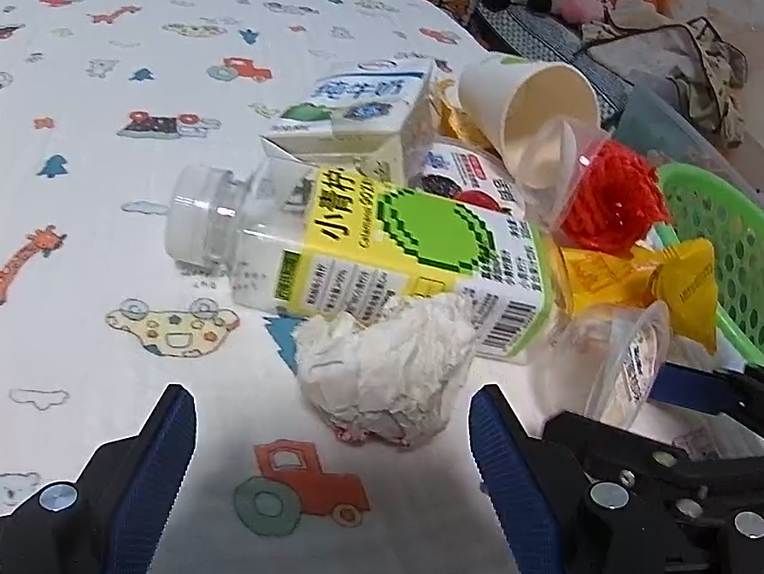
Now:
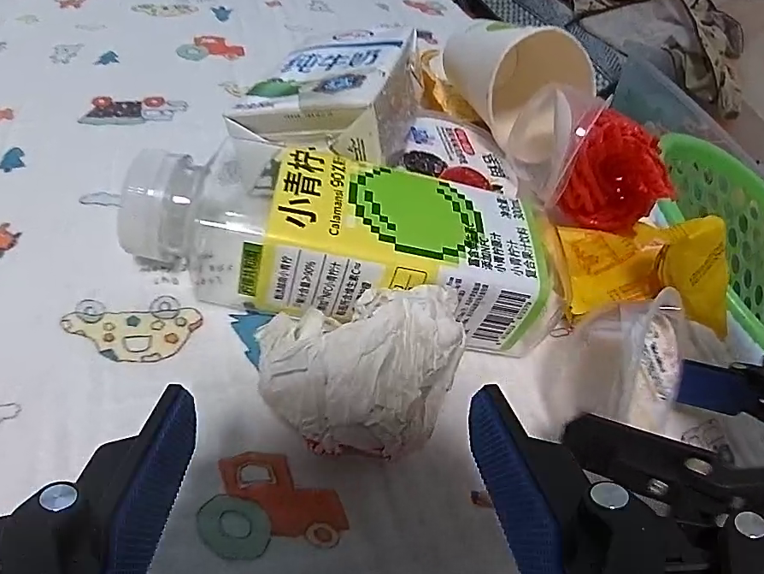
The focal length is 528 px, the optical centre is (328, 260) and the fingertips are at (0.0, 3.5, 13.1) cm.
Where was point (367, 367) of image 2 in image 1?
[395, 361]
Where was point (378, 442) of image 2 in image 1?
[399, 430]
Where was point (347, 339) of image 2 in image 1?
[378, 336]
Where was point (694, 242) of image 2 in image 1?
[685, 262]
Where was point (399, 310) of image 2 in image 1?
[422, 314]
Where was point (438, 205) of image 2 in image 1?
[455, 224]
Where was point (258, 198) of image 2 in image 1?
[289, 213]
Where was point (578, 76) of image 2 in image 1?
[583, 110]
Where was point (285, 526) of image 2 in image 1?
[314, 506]
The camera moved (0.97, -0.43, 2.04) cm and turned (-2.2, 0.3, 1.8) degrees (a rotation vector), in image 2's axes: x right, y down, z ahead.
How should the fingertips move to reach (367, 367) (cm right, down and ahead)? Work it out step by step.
In image 1: (395, 361)
Lens distortion: small
With the camera's turn undone = (395, 361) rotated by (2.2, -0.3, -1.8) degrees = (395, 338)
Parallax in y = 338 - 367 = -29 px
Pixels from centre = 338 - 260 = 78 px
Depth = (focal length * move down - pixels from centre * move ahead) / parallax = (528 * (-0.43) - 78 * 2.04) / (-29) = (-227.04 - 159.12) / (-29) = -386.16 / (-29) = 13.3 cm
Right of the camera = (x - centre x) * depth / focal length = (367 - 328) * 13.3 / 528 = 1.0 cm
Down from the camera = (y - centre y) * depth / focal length = (367 - 260) * 13.3 / 528 = 2.7 cm
Offset = (right, down, depth) - fingertips = (1.0, 2.7, 13.3) - (0.0, 3.5, 13.1) = (1.0, -0.8, 0.2) cm
Is that point where the fingertips would close? yes
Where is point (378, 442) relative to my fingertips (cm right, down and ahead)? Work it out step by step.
In image 1: (399, 430)
Lens distortion: small
With the camera's turn undone = (399, 430) rotated by (2.2, -0.3, -1.8) degrees = (400, 406)
Parallax in y = 406 - 442 = -36 px
Pixels from centre = 406 - 260 = 146 px
Depth = (focal length * move down - pixels from centre * move ahead) / parallax = (528 * (-0.43) - 146 * 2.04) / (-36) = (-227.04 - 297.84) / (-36) = -524.88 / (-36) = 14.6 cm
Right of the camera ≈ 1.5 cm
Down from the camera ≈ 5.3 cm
Offset = (right, down, depth) - fingertips = (1.5, 5.3, 14.6) - (0.0, 3.5, 13.1) = (1.5, 1.8, 1.5) cm
Is that point where the fingertips would close? no
